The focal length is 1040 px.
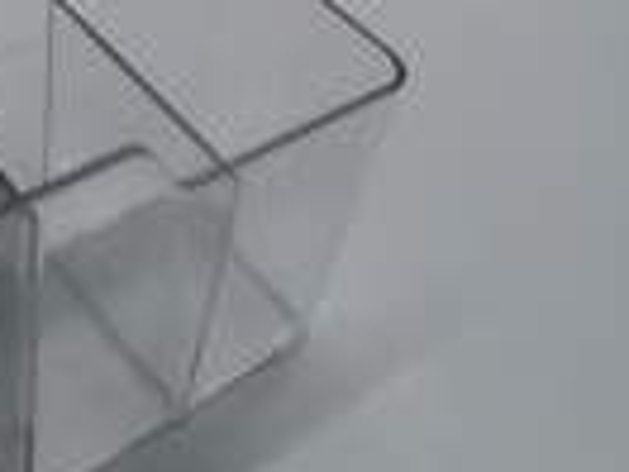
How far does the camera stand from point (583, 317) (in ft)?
0.93

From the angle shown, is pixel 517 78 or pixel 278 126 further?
pixel 517 78

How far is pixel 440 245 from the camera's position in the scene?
289 millimetres

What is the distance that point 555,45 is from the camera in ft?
1.19

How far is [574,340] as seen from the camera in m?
0.28

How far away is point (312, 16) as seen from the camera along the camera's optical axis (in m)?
0.21

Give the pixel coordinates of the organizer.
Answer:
(207,102)

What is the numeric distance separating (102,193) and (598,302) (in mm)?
177

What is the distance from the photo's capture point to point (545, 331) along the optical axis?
0.28 meters

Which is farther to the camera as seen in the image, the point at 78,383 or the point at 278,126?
the point at 278,126

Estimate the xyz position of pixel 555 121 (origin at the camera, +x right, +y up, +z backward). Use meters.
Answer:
(0.075, 0.036, -0.335)

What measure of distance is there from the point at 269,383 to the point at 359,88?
0.263ft

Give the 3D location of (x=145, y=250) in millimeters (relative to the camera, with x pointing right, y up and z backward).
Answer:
(-28, -2, -167)

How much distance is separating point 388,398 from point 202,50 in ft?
0.31

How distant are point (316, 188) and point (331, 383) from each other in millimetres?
69

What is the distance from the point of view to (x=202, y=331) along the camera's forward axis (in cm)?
20.6

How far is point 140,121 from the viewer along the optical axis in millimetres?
191
